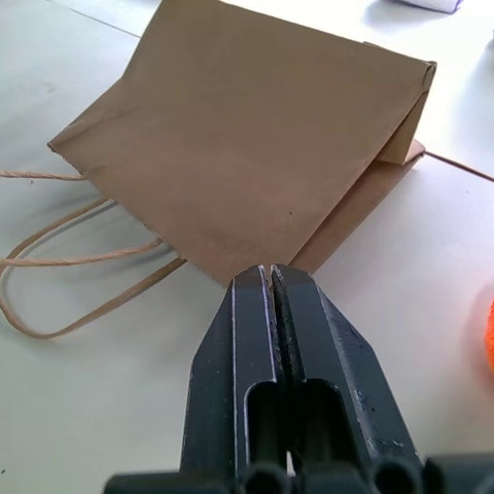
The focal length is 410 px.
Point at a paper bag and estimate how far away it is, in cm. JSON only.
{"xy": [238, 133], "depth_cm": 23.0}
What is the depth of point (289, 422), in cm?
6.3
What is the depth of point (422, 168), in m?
0.260
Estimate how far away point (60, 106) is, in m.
0.356
